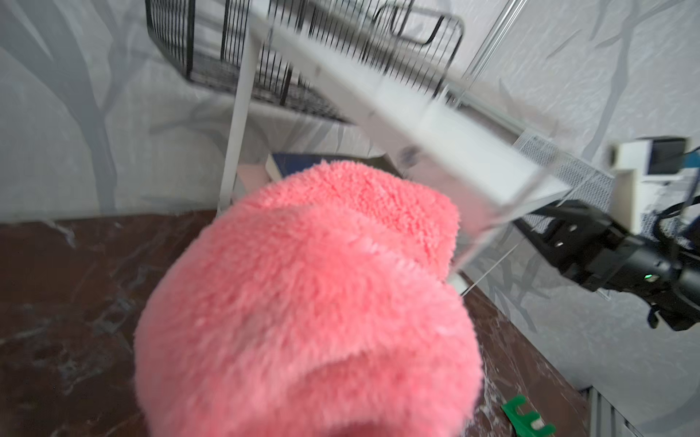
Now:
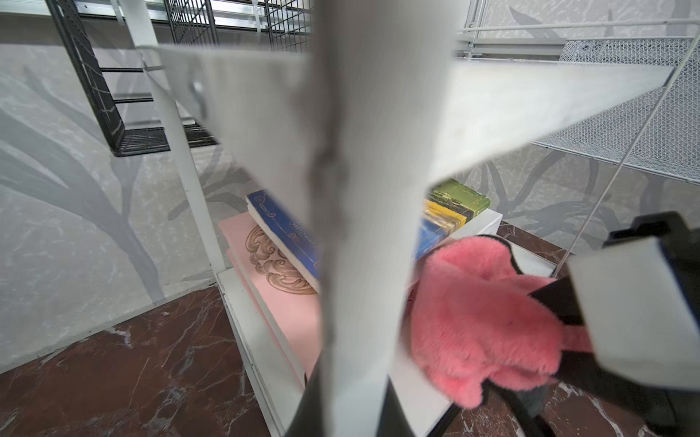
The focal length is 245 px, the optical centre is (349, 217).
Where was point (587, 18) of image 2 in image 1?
[543, 117]
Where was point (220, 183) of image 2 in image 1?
[214, 119]
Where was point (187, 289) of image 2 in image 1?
[142, 208]
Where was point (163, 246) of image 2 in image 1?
[132, 157]
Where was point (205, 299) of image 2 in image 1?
[164, 224]
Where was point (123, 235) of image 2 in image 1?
[93, 129]
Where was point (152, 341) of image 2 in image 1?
[100, 248]
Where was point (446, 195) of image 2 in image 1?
hidden
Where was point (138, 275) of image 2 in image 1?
[94, 177]
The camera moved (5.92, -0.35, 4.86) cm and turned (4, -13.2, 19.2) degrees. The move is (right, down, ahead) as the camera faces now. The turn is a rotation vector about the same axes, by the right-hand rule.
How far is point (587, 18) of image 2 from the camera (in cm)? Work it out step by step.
Match in image 1: (543, 117)
Lens distortion: small, but non-square pixels can throw off triangulation
Depth by eye ≈ 50.6 cm
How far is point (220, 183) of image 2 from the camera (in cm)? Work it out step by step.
Match in image 1: (214, 119)
Lens distortion: small
Corrected for the turn = (214, 119) rotated by (-4, 13.2, -19.2) degrees = (263, 182)
Parallax in x = 263 − 220 = 43 px
Pixels from centre = 263 − 349 = -86 px
Depth = (focal length × move right − pixels from centre × move ahead) ÷ parallax = (245 × 5.92 − (-86) × 4.86) ÷ 43 = (1450.4 − (-417.96)) ÷ 43 = 1868.36 ÷ 43 = 43.5 cm
